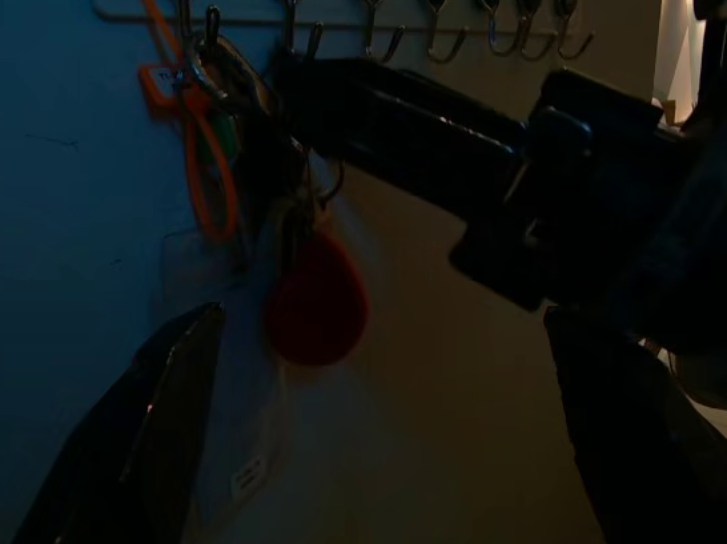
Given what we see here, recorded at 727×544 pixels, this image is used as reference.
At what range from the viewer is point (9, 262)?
130 millimetres

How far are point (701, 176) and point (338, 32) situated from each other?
12.5cm

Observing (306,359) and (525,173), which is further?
(306,359)

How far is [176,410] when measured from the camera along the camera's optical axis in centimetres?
8.2

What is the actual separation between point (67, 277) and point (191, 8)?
80mm

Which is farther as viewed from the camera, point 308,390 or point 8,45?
point 308,390

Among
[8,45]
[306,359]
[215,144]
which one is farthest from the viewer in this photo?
[306,359]

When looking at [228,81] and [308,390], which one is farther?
[308,390]

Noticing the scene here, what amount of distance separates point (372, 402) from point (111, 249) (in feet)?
0.422

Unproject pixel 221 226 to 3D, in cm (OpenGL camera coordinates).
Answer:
(-4.4, 1.4, -16.7)

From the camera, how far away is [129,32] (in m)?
0.138

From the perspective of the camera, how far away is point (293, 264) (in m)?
0.184

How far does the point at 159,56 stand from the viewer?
144 millimetres

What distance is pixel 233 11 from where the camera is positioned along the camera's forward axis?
0.510 feet

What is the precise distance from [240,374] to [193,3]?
0.379ft

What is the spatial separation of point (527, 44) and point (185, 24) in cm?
17.9

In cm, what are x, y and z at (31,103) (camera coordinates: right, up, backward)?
(-7.9, 4.0, -12.6)

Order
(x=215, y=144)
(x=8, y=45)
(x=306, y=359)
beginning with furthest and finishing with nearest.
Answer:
(x=306, y=359) → (x=215, y=144) → (x=8, y=45)

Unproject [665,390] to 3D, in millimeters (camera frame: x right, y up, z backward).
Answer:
(42, -17, -77)

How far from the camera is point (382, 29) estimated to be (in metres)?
0.198

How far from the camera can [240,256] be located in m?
0.174

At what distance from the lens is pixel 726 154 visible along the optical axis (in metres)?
0.104

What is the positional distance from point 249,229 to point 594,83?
10.7 cm
